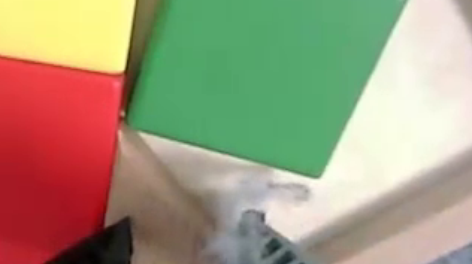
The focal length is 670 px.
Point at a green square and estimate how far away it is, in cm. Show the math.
Position in the image: (275, 26)
Edge pixels: (157, 17), (366, 81)
Size in pixels = sqrt((366 - 157)**2 + (81 - 17)**2) = 219 px
True size ~ 3.4 cm
Distance from the camera = focal length * true size / size in pixels = 670 * 3.4 / 219 = 10.4 cm
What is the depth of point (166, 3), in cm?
10.1
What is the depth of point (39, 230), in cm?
12.1
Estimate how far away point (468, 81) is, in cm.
11.1
